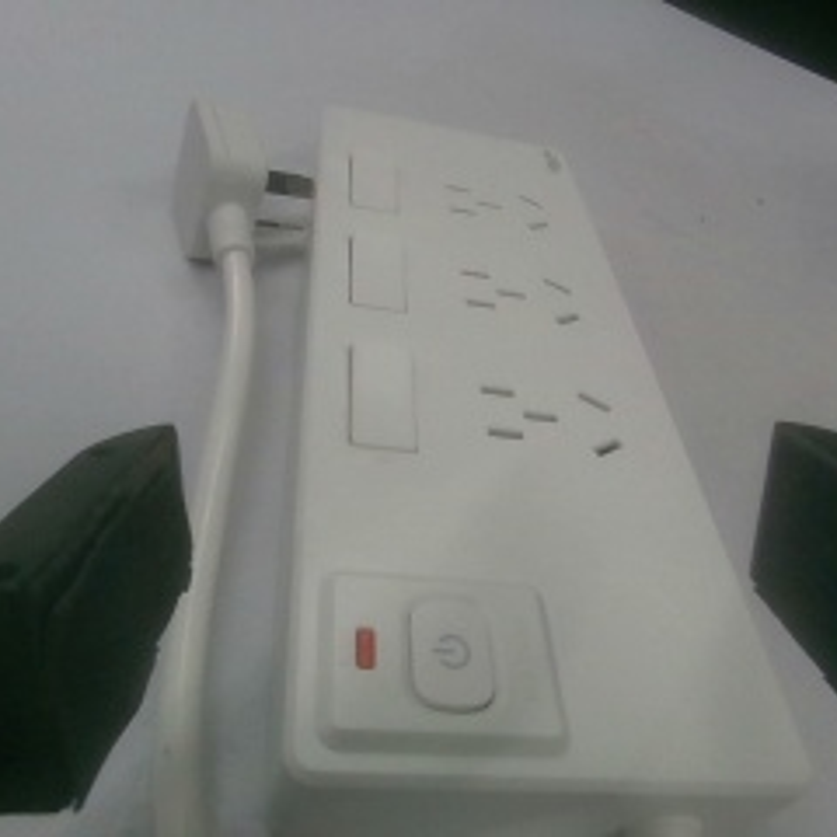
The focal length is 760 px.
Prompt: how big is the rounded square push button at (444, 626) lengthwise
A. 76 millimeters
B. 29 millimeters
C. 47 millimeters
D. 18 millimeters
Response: D

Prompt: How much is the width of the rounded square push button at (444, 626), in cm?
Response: 1.3 centimeters

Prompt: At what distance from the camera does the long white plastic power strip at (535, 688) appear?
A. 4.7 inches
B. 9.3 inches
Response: A

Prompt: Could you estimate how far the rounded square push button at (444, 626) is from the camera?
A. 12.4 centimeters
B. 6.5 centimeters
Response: A

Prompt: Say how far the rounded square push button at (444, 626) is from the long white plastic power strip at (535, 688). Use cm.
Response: 1.7 centimeters

